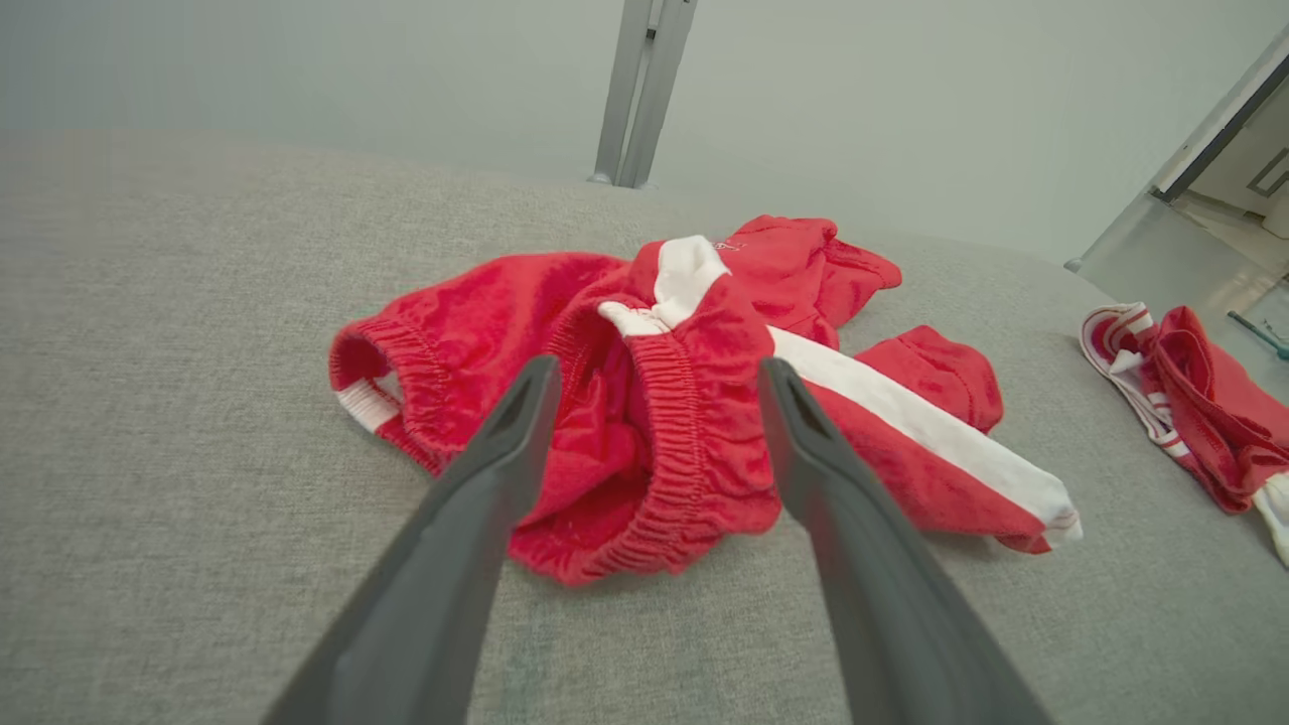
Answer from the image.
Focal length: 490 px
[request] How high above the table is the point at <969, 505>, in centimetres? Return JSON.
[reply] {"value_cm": 3.3}
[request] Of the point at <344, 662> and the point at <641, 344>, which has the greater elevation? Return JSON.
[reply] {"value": "point at <344, 662>"}
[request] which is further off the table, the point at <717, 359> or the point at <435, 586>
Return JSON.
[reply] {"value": "point at <435, 586>"}
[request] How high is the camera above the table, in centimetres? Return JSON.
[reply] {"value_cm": 17.4}
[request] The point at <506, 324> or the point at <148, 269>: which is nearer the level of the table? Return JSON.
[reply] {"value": "point at <148, 269>"}
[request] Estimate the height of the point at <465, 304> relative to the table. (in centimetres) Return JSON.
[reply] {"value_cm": 4.3}
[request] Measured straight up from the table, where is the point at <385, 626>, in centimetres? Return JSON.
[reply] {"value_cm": 10.6}
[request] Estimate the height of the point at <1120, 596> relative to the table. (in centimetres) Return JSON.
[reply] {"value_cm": 0.0}
